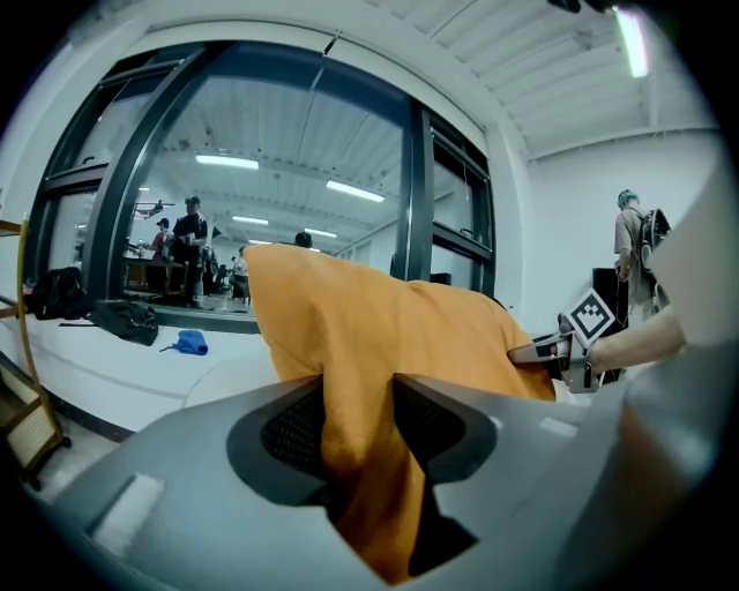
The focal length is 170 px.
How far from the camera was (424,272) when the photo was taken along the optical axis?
92.0 centimetres

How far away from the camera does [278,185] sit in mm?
3325

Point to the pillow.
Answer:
(393, 336)

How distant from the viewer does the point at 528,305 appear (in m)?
1.198

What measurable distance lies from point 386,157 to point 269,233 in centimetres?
445.9

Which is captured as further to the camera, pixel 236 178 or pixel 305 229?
pixel 305 229

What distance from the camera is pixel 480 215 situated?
55.47 inches

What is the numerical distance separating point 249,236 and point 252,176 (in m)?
2.569

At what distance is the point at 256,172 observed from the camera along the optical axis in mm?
2778

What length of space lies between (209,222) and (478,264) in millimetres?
6947

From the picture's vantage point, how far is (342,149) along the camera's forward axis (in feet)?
7.583

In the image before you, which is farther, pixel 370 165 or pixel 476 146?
pixel 370 165

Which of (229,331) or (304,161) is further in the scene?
(304,161)

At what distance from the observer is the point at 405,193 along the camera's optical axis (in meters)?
1.067

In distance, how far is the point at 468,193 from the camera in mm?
1504

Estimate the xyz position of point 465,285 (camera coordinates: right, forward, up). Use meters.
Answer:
(0.977, 1.586, 0.080)

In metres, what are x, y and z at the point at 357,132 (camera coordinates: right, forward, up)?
(-0.133, 1.952, 2.303)

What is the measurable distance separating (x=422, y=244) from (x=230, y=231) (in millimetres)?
6267
